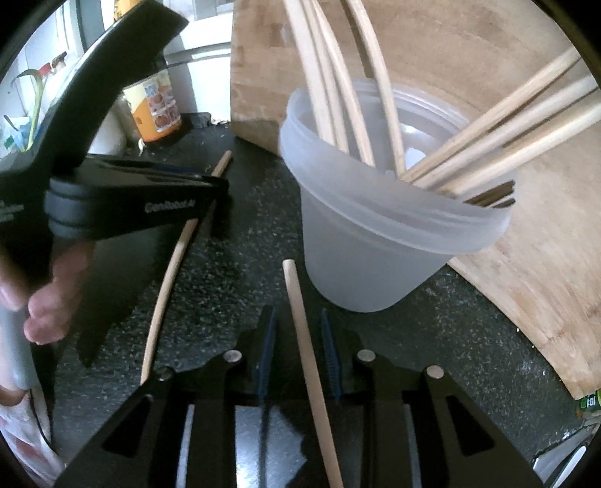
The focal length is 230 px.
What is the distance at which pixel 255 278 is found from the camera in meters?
0.146

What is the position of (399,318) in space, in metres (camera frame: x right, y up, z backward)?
(0.063, -0.041, -0.132)

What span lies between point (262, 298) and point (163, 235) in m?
0.099

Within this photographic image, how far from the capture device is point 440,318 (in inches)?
5.14

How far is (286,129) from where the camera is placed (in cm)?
6.7

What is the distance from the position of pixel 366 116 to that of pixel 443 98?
49mm

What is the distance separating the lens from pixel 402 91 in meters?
0.090

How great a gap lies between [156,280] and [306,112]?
0.145 m

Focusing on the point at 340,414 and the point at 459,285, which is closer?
the point at 340,414

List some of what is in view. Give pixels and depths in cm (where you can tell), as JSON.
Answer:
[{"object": "leaning wooden board", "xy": [526, 243]}, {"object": "frosted plastic cup", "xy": [375, 262], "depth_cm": 7.5}]

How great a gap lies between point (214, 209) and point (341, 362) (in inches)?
5.88

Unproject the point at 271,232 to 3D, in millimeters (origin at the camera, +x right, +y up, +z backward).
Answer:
(-20, 15, -164)

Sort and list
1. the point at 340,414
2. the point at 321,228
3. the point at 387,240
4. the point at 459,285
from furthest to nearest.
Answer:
1. the point at 459,285
2. the point at 340,414
3. the point at 321,228
4. the point at 387,240

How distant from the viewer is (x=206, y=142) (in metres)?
0.229

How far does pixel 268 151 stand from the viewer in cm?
21.1

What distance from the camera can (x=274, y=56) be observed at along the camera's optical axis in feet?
0.440

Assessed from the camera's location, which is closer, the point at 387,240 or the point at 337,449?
the point at 387,240

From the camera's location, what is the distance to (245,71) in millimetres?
161
